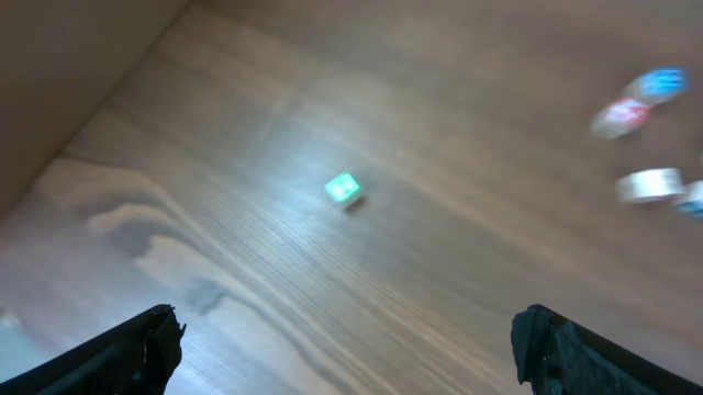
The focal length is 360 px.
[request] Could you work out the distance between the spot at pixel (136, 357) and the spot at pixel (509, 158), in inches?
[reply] 17.9in
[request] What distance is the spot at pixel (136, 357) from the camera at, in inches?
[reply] 3.1in
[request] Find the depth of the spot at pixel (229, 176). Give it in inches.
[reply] 18.9in
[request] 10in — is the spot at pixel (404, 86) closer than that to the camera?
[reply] no
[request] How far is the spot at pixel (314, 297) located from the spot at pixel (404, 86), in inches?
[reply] 12.1in
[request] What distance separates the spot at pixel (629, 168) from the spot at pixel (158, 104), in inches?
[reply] 25.3in
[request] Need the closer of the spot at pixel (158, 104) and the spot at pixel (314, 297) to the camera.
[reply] the spot at pixel (314, 297)
